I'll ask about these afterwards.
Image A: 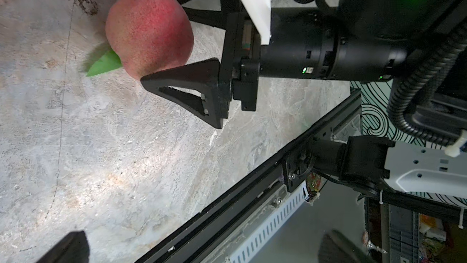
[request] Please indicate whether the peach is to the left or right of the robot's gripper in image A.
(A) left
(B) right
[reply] A
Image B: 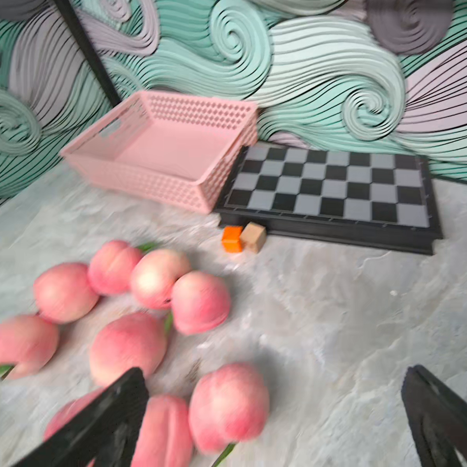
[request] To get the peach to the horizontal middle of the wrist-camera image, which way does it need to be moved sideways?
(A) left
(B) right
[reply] B
